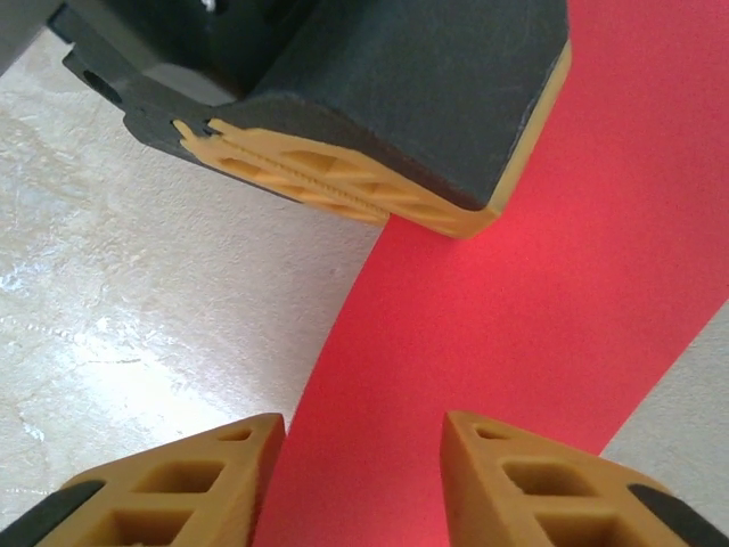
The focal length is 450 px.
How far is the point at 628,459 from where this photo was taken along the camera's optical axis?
130mm

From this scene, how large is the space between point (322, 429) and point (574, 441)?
0.07m

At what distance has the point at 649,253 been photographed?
0.13 m

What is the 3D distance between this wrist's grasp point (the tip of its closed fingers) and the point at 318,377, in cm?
3.7

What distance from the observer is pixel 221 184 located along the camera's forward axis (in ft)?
0.43

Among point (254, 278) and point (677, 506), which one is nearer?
point (677, 506)

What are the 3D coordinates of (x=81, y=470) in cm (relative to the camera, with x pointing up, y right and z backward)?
(-5.9, -8.3, -13.1)

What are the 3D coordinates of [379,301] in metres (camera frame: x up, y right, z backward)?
(-0.009, 0.005, -0.127)

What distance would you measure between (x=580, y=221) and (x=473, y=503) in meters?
0.09

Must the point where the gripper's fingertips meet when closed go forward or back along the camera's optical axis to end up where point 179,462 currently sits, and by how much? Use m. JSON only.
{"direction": "back", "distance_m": 0.022}

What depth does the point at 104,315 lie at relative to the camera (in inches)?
5.16

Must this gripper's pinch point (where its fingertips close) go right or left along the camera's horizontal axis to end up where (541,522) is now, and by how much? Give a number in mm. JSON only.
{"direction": "right", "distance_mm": 23}

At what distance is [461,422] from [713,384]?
0.10 meters

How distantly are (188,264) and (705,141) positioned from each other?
0.15 metres

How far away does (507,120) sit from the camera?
0.213 ft

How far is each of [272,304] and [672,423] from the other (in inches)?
4.80

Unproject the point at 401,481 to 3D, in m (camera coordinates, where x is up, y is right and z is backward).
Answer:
(-0.061, 0.012, -0.130)

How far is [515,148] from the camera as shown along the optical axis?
0.07 m

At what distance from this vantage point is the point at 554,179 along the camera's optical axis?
126 mm

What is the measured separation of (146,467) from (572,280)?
113mm

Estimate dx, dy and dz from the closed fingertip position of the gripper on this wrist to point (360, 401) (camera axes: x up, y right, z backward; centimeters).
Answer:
(-0.4, -0.1, -3.6)

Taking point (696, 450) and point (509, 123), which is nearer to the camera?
point (509, 123)

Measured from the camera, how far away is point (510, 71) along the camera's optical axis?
0.206 ft

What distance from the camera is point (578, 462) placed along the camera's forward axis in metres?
0.07
